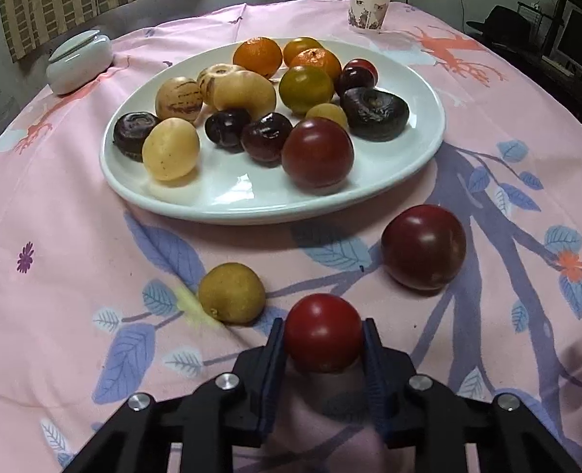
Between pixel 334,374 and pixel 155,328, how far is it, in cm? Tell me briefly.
Roughly 8.8 centimetres.
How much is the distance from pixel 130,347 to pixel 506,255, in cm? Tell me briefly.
21.2 centimetres
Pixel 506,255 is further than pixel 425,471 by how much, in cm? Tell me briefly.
Roughly 9.7 centimetres farther from the camera.
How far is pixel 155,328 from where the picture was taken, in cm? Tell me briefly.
I'd say 13.1 centimetres.
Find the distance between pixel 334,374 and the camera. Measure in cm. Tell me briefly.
Close to 11.4 centimetres.
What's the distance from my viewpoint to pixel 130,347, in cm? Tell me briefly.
About 12.5 centimetres from the camera.
